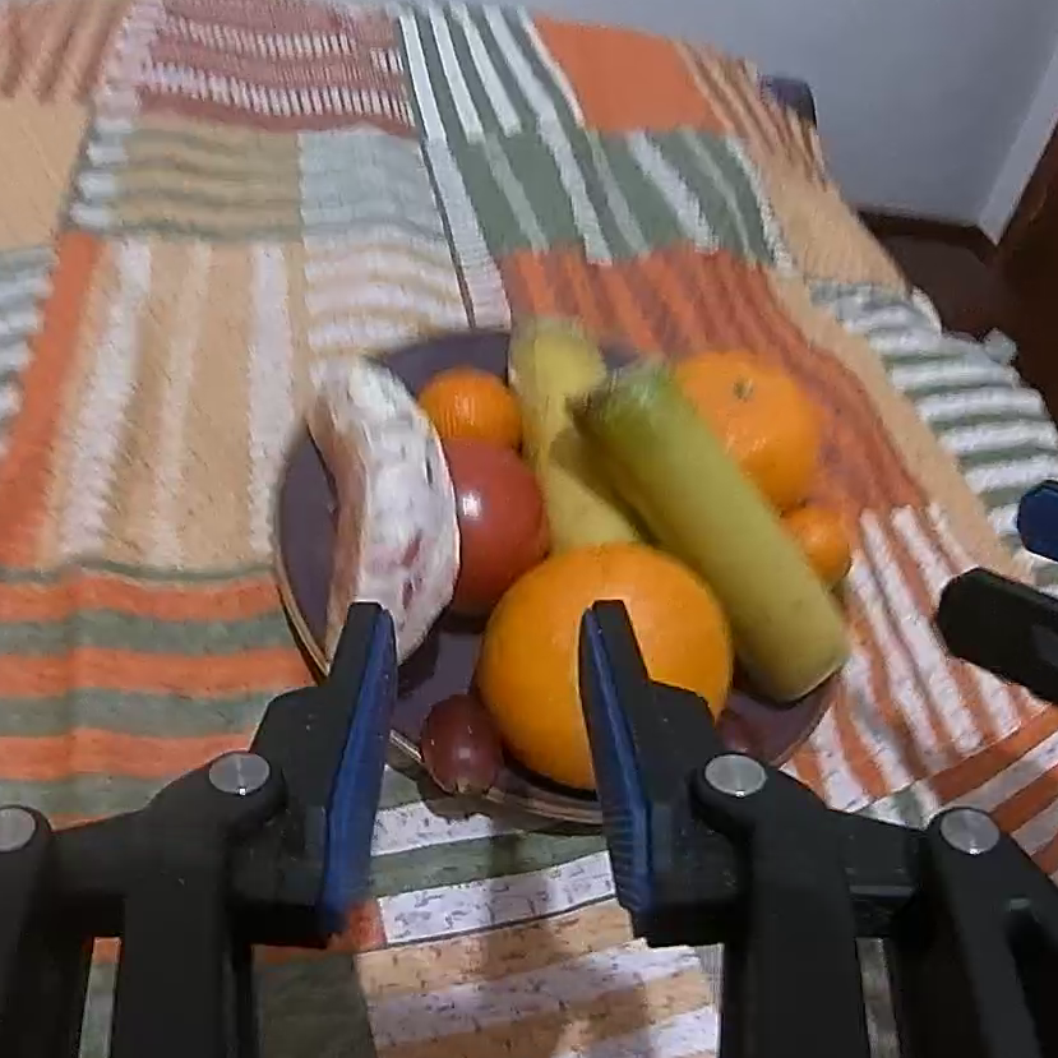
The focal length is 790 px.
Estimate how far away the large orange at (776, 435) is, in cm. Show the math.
Real size ≈ 5.6 cm
Edge pixels: (714, 352), (811, 482)
Size in pixels = √((811 - 714)² + (482 - 352)²) = 162 px
Distance = focal length · real size / size in pixels = 790 · 5.6 / 162 = 27.3 cm
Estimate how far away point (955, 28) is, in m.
1.441
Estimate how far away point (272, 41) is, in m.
0.473
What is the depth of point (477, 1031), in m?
0.147
